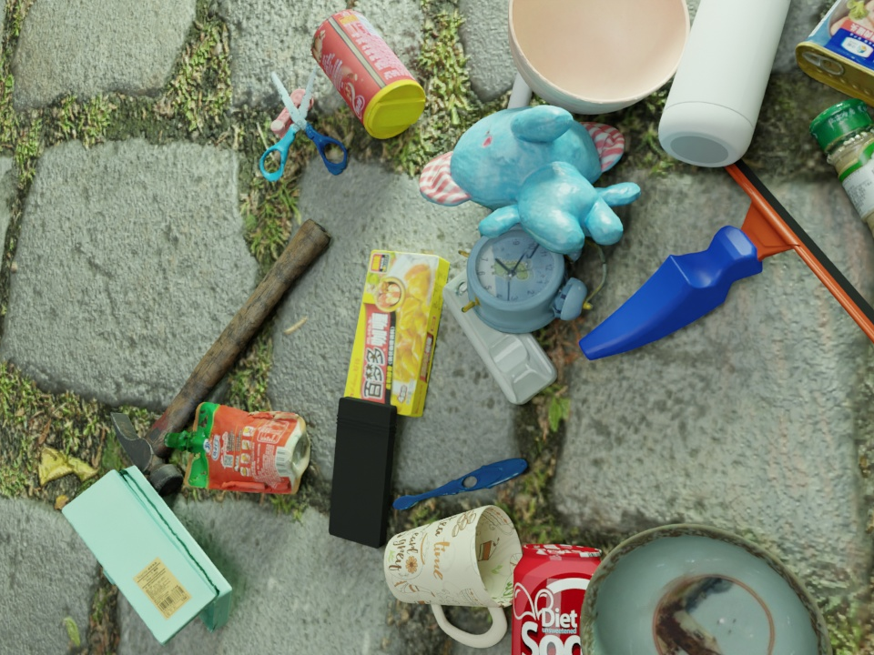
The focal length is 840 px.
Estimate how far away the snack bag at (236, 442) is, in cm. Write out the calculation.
Edge pixels: (164, 440), (309, 457)
Physical size across the view ≈ 14.5 cm
Size in pixels = sqrt((309 - 164)^2 + (457 - 440)^2) = 146 px
Distance from the camera = focal length * physical size / size in pixels = 840 * 14.5 / 146 = 83.4 cm
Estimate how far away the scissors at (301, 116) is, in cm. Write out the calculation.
Edge pixels: (274, 72), (274, 181)
Physical size across the view ≈ 11.4 cm
Size in pixels = 181 - 72 = 109 px
Distance from the camera = focal length * physical size / size in pixels = 840 * 11.4 / 109 = 87.9 cm
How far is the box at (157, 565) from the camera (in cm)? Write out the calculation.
Edge pixels: (96, 482), (212, 630)
Physical size across the view ≈ 18.8 cm
Size in pixels = sqrt((212 - 96)^2 + (630 - 482)^2) = 188 px
Distance from the camera = focal length * physical size / size in pixels = 840 * 18.8 / 188 = 84.0 cm
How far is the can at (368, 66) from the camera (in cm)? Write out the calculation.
Edge pixels: (324, 20), (408, 127)
Physical size across the view ≈ 13.5 cm
Size in pixels = sqrt((408 - 324)^2 + (127 - 20)^2) = 136 px
Distance from the camera = focal length * physical size / size in pixels = 840 * 13.5 / 136 = 83.4 cm
